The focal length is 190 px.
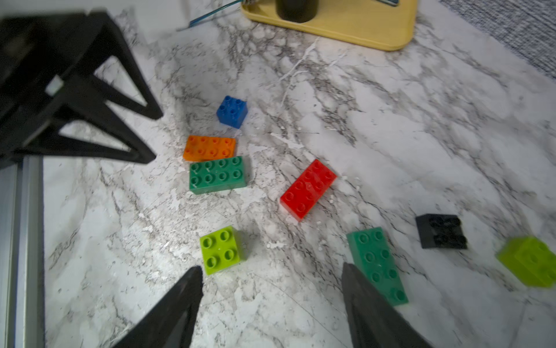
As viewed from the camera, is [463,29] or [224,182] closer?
[224,182]

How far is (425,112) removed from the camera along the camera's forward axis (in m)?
0.28

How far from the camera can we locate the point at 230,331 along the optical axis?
186mm

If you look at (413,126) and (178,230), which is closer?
(178,230)

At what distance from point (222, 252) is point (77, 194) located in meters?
0.21

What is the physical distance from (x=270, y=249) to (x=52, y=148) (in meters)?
0.20

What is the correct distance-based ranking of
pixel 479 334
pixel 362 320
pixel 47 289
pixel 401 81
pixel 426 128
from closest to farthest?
pixel 362 320 → pixel 479 334 → pixel 47 289 → pixel 426 128 → pixel 401 81

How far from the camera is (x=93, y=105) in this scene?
128mm

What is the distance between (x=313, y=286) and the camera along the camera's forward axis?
199mm

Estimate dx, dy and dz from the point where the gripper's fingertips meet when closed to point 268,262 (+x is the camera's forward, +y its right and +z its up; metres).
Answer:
(0.114, -0.004, -0.044)

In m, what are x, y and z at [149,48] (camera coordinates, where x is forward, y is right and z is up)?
(0.349, -0.219, 0.200)

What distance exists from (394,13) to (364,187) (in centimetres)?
33.6

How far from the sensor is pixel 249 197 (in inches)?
9.37

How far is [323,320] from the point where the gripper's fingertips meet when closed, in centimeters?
13.6

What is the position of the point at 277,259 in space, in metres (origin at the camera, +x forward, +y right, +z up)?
(0.210, 0.007, -0.091)

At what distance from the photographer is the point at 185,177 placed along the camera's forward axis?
0.25 metres

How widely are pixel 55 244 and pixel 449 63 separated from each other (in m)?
0.59

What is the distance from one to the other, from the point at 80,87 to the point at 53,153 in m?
0.05

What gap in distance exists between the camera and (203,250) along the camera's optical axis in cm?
17.8

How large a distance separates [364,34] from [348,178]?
257 mm

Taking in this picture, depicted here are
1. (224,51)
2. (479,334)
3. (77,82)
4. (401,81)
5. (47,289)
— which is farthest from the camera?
(224,51)

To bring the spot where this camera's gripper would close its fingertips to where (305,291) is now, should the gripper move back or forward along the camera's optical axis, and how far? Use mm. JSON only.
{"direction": "forward", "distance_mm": 103}

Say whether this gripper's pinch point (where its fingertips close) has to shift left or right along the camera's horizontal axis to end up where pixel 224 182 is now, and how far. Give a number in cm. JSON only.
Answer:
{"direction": "left", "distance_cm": 5.5}

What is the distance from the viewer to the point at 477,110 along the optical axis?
27.7 cm

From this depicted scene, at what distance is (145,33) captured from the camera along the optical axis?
36.7cm

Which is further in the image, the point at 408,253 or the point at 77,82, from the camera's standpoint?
the point at 408,253

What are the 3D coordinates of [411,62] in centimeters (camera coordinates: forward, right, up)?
(31.7, 22.9, 16.1)
